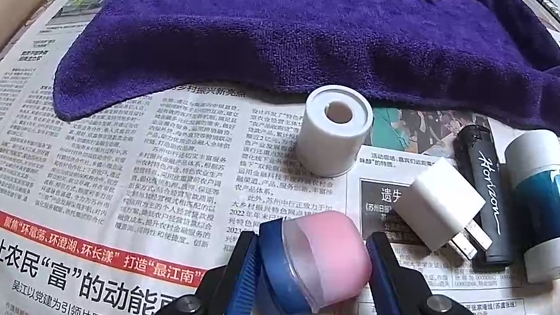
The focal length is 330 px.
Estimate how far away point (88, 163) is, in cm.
13.5
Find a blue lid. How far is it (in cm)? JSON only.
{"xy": [286, 292], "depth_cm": 9.8}
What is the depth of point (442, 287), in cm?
12.8
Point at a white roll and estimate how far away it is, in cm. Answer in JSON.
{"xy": [337, 119], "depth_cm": 14.2}
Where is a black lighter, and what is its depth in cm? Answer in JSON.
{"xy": [475, 150], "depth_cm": 16.1}
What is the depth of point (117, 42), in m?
0.143
